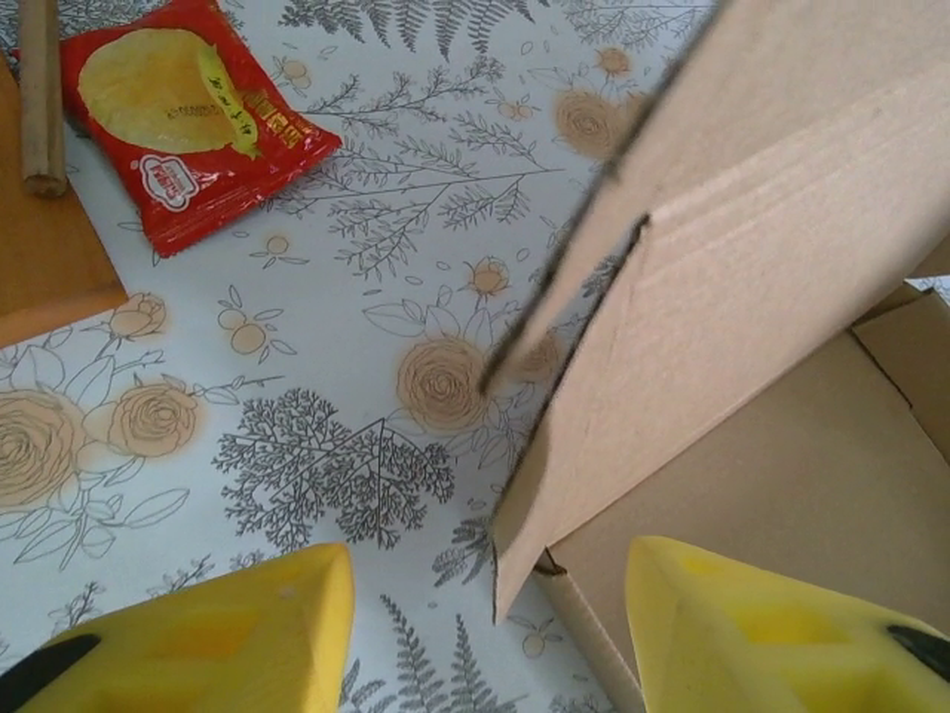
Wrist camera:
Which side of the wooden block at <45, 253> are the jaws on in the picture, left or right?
Right.
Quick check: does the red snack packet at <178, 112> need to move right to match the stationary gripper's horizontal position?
Yes.
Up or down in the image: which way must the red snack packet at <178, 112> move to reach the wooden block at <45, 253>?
Down.
